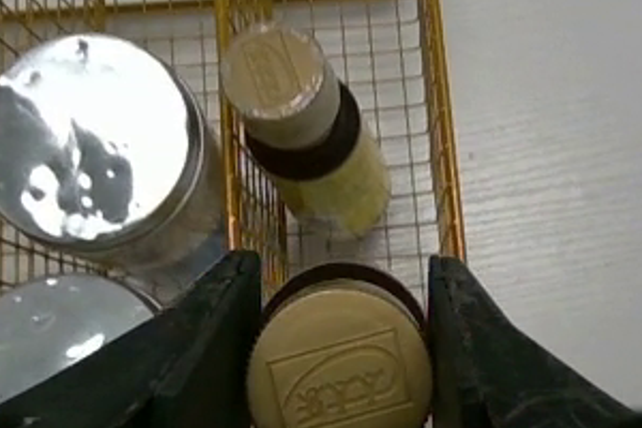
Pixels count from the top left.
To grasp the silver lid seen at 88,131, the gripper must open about 2 in.
